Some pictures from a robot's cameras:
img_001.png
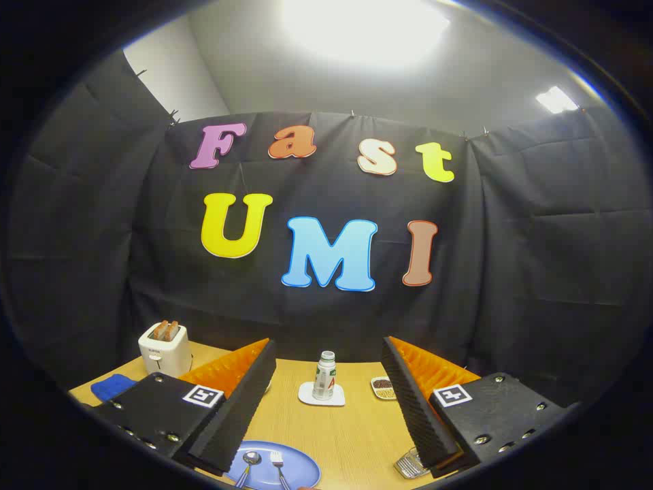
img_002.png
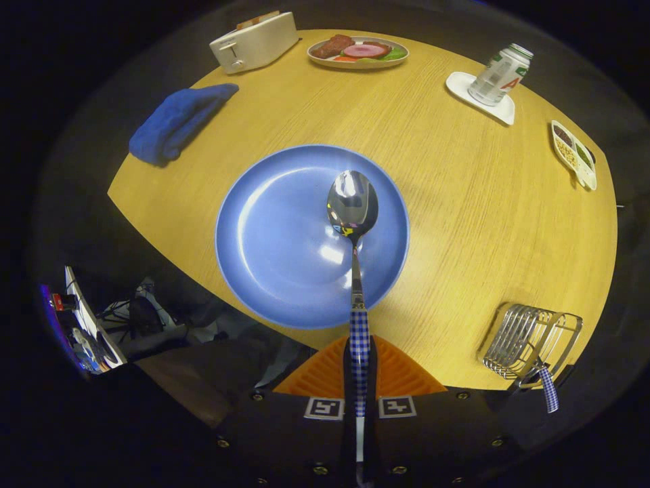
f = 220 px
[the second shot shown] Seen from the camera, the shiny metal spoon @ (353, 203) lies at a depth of 17.7 centimetres.
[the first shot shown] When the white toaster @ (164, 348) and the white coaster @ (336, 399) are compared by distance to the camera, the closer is the white toaster.
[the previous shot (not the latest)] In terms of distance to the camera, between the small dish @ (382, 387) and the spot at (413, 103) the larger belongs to the spot at (413, 103).
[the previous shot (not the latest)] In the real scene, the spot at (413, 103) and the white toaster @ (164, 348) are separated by 203.6 centimetres, point to point.
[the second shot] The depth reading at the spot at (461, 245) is 21.7 centimetres.
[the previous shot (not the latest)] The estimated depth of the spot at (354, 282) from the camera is 79.5 centimetres.
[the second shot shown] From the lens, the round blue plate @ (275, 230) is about 24.1 centimetres away.
